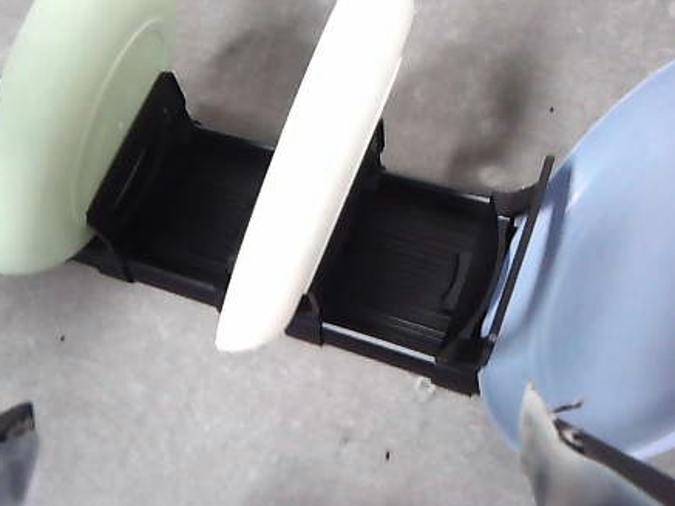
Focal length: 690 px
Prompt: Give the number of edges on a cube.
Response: 12 edges

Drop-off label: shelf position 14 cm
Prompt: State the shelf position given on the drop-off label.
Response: The shelf position is 14 cm.

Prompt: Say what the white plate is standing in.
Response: A black rack

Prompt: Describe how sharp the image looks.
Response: Somewhat soft and blurry

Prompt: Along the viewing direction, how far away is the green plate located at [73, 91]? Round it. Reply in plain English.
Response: I'd estimate 31 cm.

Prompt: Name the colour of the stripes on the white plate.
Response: The white plate is plain, with no stripes visible on it.

